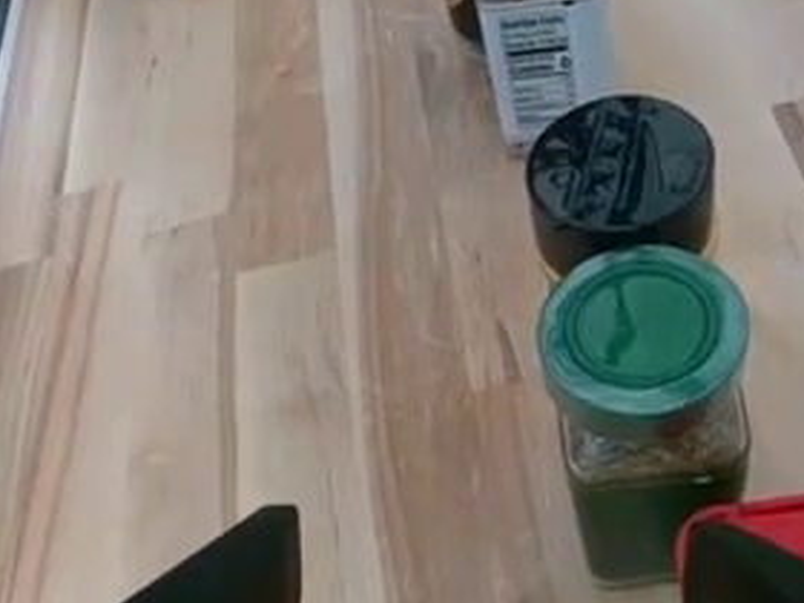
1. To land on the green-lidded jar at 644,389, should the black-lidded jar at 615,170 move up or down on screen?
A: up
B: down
B
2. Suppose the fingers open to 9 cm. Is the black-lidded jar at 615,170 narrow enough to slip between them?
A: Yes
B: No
A
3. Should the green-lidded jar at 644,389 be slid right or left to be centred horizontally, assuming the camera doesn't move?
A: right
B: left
B
